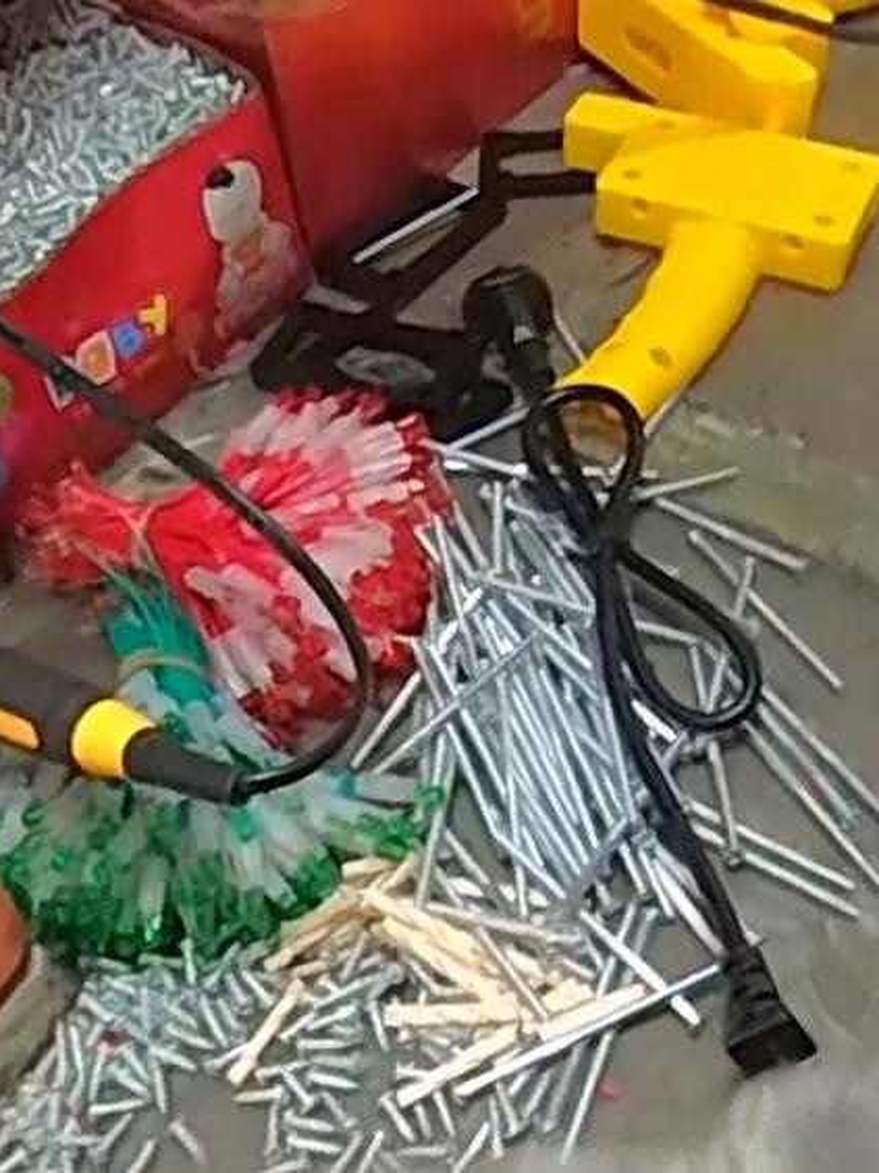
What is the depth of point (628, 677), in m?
0.402
